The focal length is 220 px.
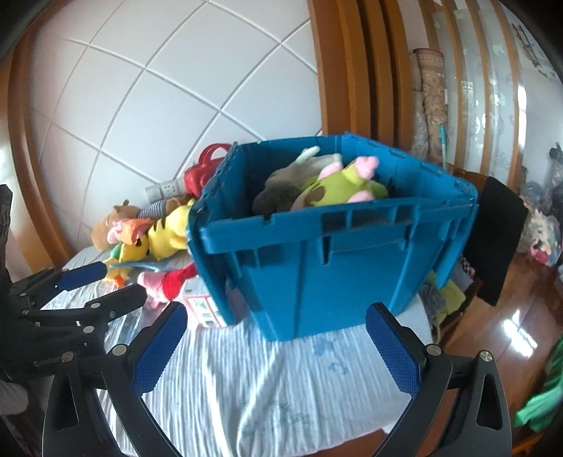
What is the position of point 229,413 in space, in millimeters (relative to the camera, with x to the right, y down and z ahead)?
(-80, 297, 279)

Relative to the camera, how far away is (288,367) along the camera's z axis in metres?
0.352

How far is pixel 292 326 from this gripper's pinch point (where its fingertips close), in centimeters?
26.0

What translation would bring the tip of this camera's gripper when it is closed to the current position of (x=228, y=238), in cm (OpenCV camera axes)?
(-5.0, -3.8, 8.7)

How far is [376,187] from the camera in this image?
0.409 m

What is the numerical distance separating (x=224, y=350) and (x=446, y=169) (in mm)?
1340

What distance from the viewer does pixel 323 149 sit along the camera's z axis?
2.297 feet

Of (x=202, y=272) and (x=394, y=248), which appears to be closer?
(x=202, y=272)

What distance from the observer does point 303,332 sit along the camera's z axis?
38.6cm

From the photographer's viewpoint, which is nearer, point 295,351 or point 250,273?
point 250,273

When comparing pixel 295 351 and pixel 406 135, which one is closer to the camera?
pixel 295 351

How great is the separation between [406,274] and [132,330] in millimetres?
617

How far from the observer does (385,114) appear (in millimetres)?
774

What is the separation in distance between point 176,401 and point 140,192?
891 millimetres

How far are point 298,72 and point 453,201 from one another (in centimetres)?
87.1

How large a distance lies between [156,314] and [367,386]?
50.6 cm

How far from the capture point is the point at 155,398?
0.292 meters

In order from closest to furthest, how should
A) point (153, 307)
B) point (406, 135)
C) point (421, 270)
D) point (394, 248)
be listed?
point (394, 248) → point (421, 270) → point (153, 307) → point (406, 135)

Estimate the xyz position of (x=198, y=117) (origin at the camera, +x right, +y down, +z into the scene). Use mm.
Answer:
(-329, -514, 763)

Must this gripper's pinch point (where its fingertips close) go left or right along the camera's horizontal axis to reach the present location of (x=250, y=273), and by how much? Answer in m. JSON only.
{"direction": "left", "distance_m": 0.034}

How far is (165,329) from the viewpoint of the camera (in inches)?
3.27

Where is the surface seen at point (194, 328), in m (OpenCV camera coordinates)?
(-0.187, 0.200, 0.439)

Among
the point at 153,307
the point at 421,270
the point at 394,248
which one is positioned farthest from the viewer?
the point at 153,307

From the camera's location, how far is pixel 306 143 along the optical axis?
686 millimetres

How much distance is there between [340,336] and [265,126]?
846 millimetres

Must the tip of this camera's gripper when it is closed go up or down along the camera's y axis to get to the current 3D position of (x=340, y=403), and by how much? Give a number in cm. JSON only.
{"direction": "down", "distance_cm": 23.8}

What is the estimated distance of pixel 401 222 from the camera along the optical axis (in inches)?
8.99
